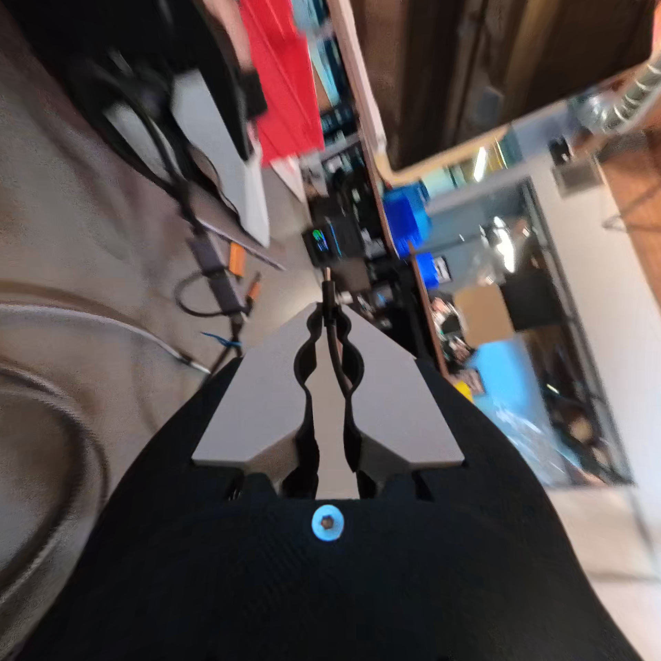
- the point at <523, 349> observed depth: 340.2 cm
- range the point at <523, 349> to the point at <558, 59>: 365.3 cm
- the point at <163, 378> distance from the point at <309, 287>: 30.0 cm
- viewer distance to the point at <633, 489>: 290.4 cm
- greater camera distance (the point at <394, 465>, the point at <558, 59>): the point at <558, 59>
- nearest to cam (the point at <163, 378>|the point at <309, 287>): the point at <163, 378>
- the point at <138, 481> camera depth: 6.1 cm
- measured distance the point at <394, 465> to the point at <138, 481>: 5.7 cm
